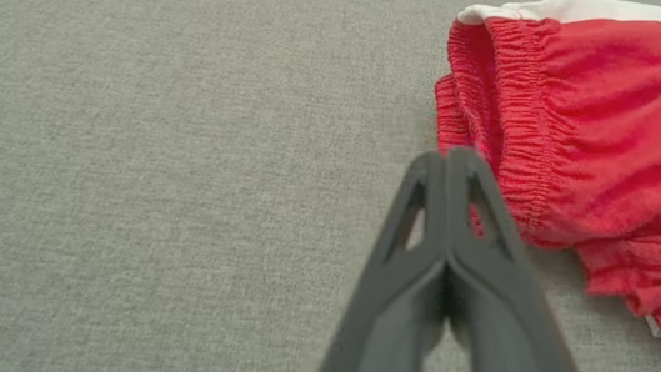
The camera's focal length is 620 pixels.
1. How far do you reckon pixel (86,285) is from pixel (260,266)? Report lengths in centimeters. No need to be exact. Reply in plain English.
It comes to 6 centimetres.
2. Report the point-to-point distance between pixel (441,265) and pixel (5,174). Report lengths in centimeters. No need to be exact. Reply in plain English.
Around 22 centimetres, point to point.
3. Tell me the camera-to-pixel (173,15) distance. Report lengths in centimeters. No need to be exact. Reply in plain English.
Pixel (173,15) sits about 35 centimetres away.
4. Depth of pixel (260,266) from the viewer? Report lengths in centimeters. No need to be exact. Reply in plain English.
23 centimetres.
